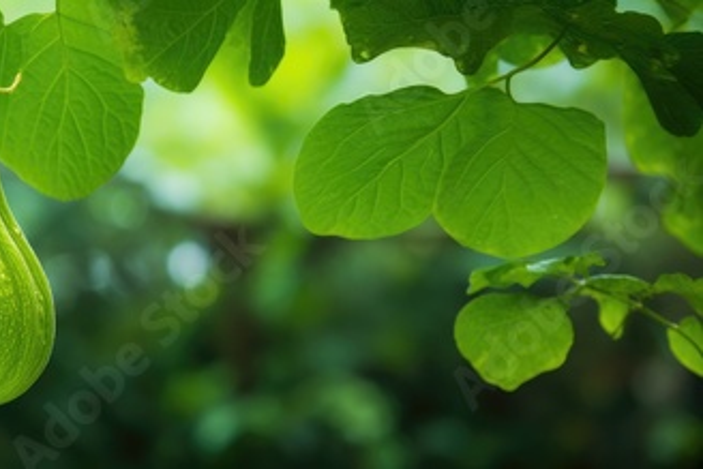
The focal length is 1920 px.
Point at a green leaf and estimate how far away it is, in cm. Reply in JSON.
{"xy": [453, 170], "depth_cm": 105.0}
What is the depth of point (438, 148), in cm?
106.1
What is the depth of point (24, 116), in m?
1.078
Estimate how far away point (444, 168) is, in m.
1.062
